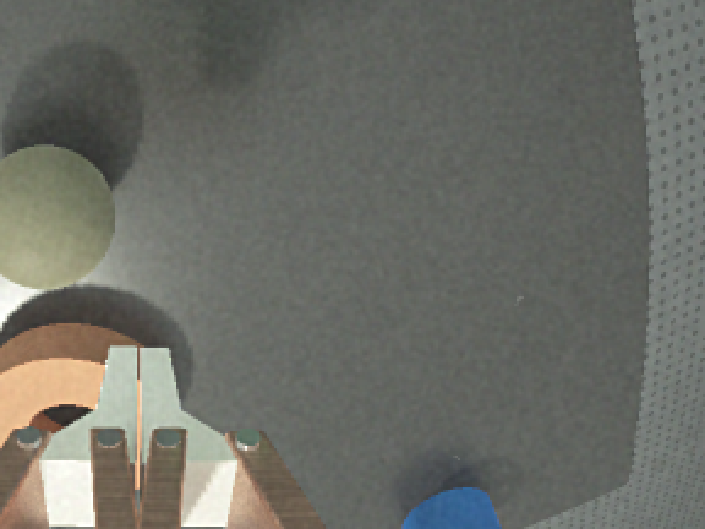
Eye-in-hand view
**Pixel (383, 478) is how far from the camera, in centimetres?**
29.2 cm

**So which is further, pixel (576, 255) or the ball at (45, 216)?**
pixel (576, 255)

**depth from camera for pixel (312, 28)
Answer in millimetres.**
183 mm

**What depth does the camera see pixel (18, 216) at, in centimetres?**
15.1 cm

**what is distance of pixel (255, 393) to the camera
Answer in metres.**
0.248 m

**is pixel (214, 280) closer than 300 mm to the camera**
yes

